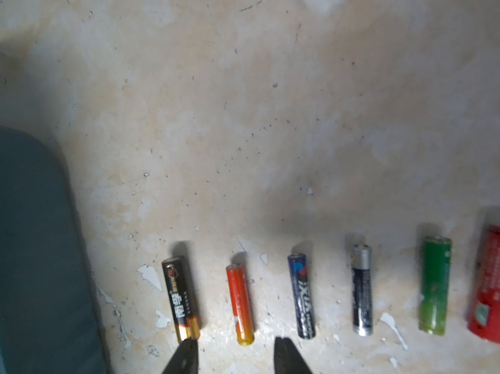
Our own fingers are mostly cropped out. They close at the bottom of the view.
The approach-axis offset between the TCP and the orange battery at (235, 270) is 1.9in.
The lateral correction needed for the grey-capped battery at (362, 302) is to the right.
The gripper's remaining advance to be level with the grey-capped battery at (362, 302) is 1.2in.
